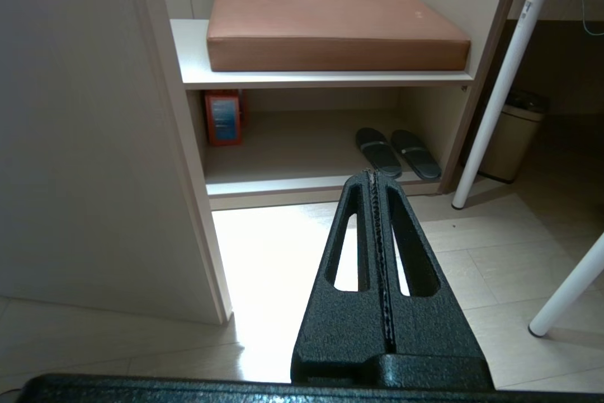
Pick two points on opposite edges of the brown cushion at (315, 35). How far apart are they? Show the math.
True size ~ 68.5 cm
Edge pixels: (207, 35), (466, 35)
Size in pixels = 466 - 207 = 259 px
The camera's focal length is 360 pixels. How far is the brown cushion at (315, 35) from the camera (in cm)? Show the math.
Distance from the camera = focal length * true size / size in pixels = 360 * 68.5 / 259 = 95.2 cm
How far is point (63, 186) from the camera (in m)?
0.59
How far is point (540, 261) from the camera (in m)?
1.06
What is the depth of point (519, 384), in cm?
79.1
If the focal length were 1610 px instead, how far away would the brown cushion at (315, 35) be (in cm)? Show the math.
Distance from the camera = focal length * true size / size in pixels = 1610 * 68.5 / 259 = 425.8 cm
